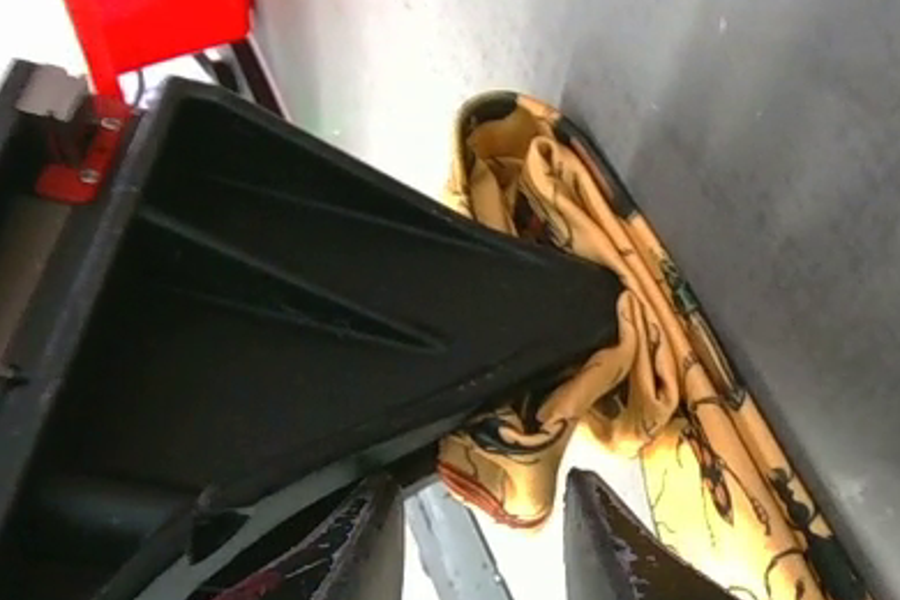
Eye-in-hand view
How much lateral travel brings the tool tip in line with the fabric seen at (658, 398)?
Options: left 0.028 m | right 0.028 m
=> right 0.028 m
How far past the fingertips, in the pointing direction, is the fabric seen at (658, 398)?
=> 0.010 m.
